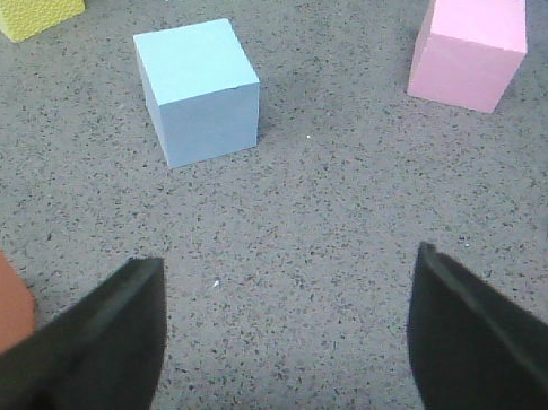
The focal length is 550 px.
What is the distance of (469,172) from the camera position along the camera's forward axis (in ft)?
1.202

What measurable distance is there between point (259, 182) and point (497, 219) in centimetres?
15.2

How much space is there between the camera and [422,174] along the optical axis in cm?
36.3

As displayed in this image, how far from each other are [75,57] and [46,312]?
19.4cm

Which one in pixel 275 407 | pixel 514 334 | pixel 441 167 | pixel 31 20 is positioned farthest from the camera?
pixel 31 20

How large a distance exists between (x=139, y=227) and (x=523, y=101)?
0.950ft

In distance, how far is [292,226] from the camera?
335mm

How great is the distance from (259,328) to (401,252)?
0.096 metres

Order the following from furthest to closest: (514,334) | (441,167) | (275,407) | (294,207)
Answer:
(441,167)
(294,207)
(275,407)
(514,334)

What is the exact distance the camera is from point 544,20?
45.9 cm

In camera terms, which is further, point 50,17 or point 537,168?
point 50,17

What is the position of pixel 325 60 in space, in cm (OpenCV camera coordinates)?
(4.0, -11.1, 41.6)

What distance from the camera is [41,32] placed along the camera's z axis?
0.412 m

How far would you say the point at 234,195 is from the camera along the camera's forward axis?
34.5 centimetres

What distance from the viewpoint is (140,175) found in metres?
0.349

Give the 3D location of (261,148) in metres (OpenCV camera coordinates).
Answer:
(-0.008, -0.038, 0.366)

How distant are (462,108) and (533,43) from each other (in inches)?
4.23

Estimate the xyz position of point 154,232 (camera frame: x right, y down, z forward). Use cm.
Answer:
(-7.0, 1.6, 32.8)

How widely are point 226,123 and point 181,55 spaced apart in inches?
1.89

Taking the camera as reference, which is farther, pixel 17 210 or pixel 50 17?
pixel 50 17

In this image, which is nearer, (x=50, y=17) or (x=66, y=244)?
(x=66, y=244)

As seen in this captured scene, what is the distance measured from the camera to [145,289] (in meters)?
0.103

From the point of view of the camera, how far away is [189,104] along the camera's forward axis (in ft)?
1.019
